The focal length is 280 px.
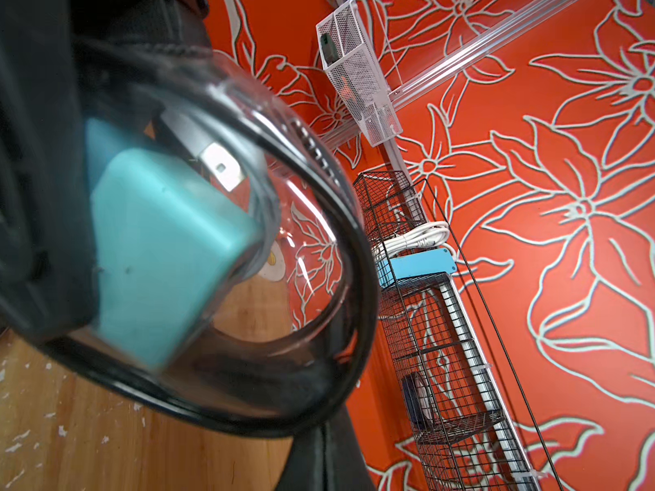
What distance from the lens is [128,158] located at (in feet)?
0.195

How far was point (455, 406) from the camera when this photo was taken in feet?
1.728

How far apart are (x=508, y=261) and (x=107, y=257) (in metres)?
0.636

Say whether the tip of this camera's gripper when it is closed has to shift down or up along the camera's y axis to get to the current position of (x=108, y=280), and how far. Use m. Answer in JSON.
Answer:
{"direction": "up", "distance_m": 0.041}

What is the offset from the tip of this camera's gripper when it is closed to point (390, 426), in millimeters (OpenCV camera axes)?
(134, 309, 495)

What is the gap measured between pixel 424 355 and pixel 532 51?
695mm

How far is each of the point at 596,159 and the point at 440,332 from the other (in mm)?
423

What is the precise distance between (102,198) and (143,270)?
17mm

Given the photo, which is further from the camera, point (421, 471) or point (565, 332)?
point (421, 471)

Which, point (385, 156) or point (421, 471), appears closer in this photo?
point (421, 471)

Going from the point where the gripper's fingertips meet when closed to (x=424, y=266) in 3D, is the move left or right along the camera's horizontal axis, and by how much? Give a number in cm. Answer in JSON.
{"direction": "right", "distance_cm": 18.5}

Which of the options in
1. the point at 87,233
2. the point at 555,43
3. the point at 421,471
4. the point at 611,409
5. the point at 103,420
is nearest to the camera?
the point at 87,233

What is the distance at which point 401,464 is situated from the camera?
560 millimetres

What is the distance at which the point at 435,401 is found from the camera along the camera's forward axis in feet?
1.711

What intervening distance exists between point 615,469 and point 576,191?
1.376ft

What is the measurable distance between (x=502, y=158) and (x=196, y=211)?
708mm

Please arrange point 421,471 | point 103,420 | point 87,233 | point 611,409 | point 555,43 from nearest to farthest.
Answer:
1. point 87,233
2. point 103,420
3. point 611,409
4. point 421,471
5. point 555,43

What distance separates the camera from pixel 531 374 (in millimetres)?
488

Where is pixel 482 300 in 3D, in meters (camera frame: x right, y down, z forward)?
(0.290, 0.095, 0.521)

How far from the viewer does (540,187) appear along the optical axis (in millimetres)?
555

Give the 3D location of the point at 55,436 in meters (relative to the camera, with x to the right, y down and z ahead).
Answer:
(-0.280, 0.183, 0.281)

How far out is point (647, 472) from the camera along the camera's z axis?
1.320 ft

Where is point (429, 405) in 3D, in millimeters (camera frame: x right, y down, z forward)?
(178, 261, 490)

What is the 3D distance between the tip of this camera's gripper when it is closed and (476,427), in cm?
53.8

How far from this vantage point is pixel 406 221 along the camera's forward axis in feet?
2.170

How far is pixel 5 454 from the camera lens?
251 millimetres

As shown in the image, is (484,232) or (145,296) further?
(484,232)
